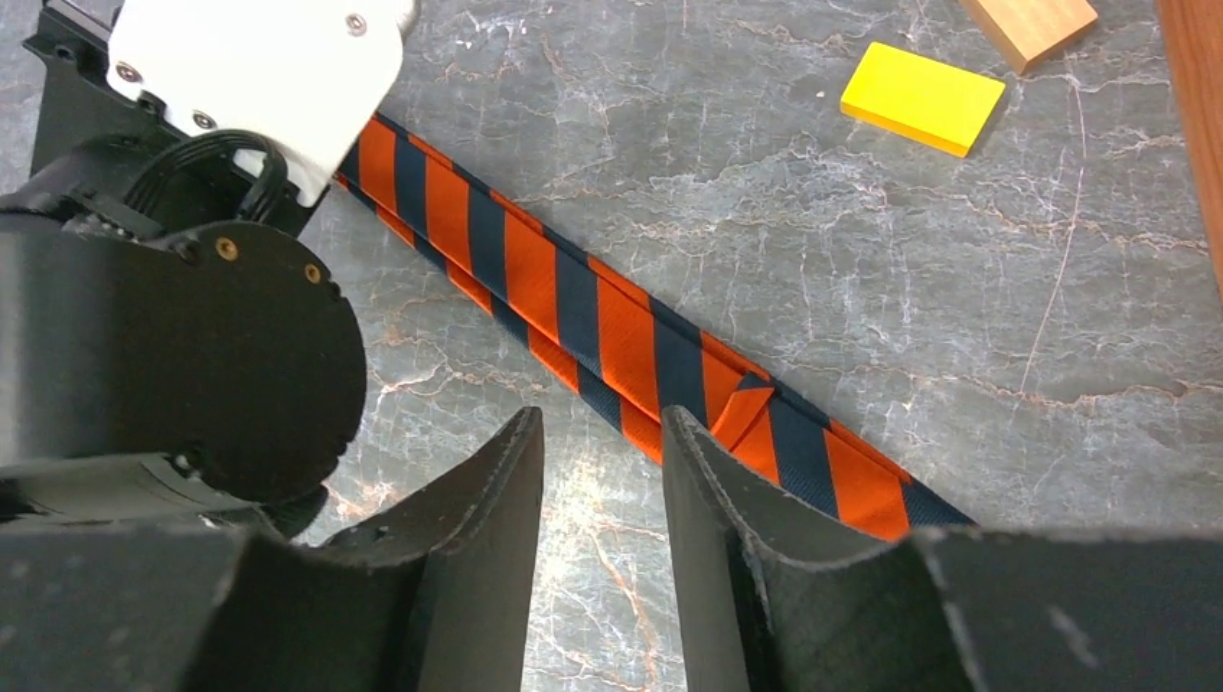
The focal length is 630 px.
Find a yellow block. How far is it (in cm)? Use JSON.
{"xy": [919, 97], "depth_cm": 22.7}
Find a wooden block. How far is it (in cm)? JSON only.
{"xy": [1030, 28], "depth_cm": 21.6}
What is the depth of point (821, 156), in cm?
24.9
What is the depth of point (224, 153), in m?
0.162
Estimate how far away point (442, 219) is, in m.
0.297
